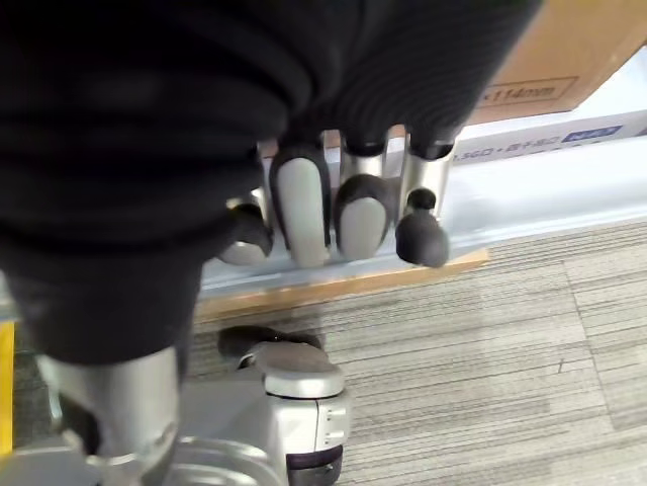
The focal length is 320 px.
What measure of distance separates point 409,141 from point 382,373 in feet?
1.689

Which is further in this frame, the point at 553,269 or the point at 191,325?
the point at 553,269

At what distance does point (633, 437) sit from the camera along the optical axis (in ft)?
1.657

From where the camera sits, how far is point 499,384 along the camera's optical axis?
1.767ft

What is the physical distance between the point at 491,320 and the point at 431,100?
0.574 metres

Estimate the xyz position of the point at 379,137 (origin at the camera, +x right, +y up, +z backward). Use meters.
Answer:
(0.022, 0.037, -0.098)

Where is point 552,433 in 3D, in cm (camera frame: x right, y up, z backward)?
(39.6, -28.6, -52.0)

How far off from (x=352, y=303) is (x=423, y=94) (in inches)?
20.38

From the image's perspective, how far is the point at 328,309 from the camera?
1.890 feet

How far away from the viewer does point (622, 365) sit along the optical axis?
52.1cm

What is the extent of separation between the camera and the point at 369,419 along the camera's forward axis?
546 millimetres

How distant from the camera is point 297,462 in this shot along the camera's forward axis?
274 millimetres

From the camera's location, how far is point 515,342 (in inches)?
21.44

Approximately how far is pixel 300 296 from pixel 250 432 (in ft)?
1.216

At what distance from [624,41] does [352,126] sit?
19.3cm

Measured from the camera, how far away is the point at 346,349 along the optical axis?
1.851 ft

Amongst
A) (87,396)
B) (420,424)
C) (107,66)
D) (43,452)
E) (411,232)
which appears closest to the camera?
(107,66)

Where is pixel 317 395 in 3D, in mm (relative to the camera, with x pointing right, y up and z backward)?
(7, -119, -278)

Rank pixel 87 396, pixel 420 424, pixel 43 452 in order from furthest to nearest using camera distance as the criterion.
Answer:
1. pixel 420 424
2. pixel 43 452
3. pixel 87 396

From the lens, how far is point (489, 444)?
52.6 cm

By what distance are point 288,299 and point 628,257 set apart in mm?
587

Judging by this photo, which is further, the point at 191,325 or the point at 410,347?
the point at 410,347

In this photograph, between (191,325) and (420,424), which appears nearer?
(191,325)
